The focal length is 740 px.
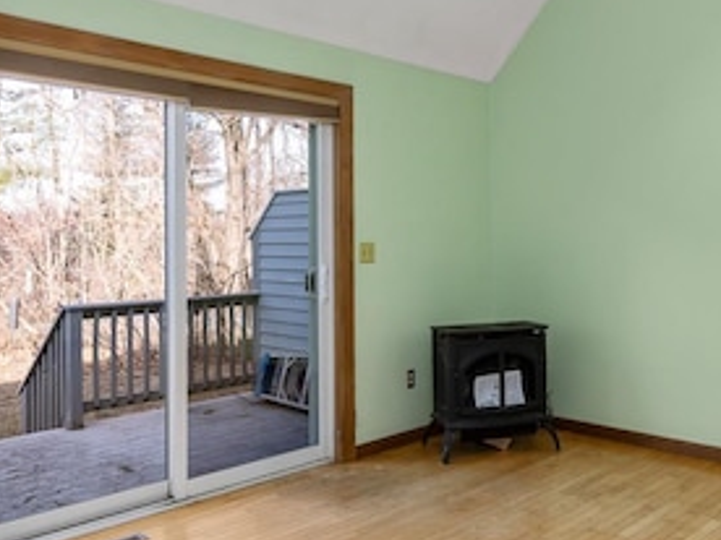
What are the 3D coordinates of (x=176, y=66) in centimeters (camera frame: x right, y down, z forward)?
(-82, -94, 348)

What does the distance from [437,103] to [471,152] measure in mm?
442

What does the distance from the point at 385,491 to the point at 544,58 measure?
112 inches

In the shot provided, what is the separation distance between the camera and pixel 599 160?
4.37m

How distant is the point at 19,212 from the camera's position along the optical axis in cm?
358

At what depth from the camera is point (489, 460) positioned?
4192 mm

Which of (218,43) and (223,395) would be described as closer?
(218,43)

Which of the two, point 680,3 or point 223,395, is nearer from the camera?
point 680,3

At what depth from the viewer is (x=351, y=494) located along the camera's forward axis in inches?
148

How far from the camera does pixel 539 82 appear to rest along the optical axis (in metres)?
4.68

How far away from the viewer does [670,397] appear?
4.09 meters

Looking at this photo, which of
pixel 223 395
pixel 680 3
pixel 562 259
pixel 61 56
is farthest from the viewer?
pixel 223 395

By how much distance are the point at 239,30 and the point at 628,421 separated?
3103mm

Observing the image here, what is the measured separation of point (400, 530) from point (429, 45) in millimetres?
2768

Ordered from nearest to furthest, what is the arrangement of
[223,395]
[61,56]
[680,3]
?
1. [61,56]
2. [680,3]
3. [223,395]

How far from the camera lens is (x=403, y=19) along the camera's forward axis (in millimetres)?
4169

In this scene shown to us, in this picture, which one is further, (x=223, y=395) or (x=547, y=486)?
(x=223, y=395)

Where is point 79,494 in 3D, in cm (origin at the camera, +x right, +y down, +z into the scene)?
(-133, 108, 385)

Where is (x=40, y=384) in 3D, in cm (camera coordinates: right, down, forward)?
(-202, 73, 511)

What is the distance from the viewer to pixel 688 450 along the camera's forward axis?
4.02m

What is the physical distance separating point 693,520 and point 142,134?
124 inches

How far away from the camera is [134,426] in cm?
510

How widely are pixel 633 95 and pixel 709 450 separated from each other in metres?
2.08
